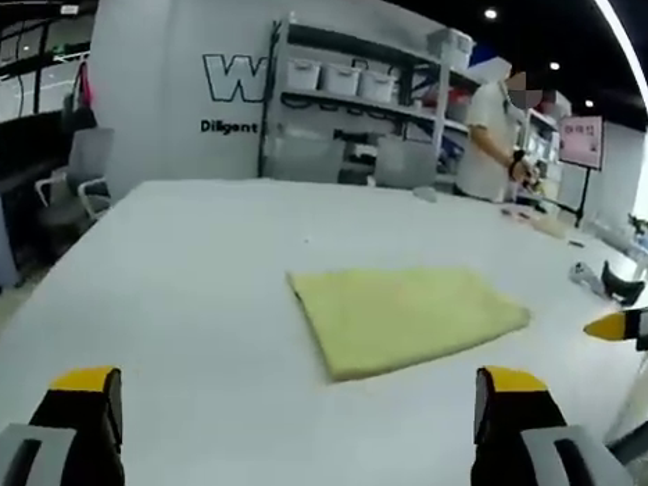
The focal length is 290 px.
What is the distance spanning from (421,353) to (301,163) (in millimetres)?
1872

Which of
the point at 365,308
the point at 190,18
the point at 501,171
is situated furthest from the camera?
the point at 190,18

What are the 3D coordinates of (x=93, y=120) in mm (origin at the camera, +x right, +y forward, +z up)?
(-1827, 1680, 1003)

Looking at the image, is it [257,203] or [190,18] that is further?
[190,18]

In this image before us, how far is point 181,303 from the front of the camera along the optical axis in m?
0.345

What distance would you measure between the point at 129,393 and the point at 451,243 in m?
0.727

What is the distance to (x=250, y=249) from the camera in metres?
0.526

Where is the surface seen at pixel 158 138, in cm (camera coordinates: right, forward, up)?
(-141.5, 215.5, 91.8)

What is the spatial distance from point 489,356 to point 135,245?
23.76 inches

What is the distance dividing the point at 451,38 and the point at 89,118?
11.053 ft

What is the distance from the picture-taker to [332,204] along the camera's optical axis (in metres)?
0.894

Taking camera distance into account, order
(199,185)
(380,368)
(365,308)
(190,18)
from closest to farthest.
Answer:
(380,368) < (365,308) < (199,185) < (190,18)

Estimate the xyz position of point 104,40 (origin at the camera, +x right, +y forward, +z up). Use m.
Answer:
(-1.787, 1.507, 1.720)

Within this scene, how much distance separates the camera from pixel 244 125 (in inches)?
97.71

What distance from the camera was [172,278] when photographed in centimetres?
39.6

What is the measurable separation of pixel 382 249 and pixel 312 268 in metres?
0.190

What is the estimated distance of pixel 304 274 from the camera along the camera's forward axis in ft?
1.529

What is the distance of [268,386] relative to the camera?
254 millimetres

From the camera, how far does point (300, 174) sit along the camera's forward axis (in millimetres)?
2044

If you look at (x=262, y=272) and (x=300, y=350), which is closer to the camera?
(x=300, y=350)

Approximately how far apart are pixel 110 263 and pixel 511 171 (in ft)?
5.232

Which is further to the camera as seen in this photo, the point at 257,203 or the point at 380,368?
the point at 257,203

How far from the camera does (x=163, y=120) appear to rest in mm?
2120
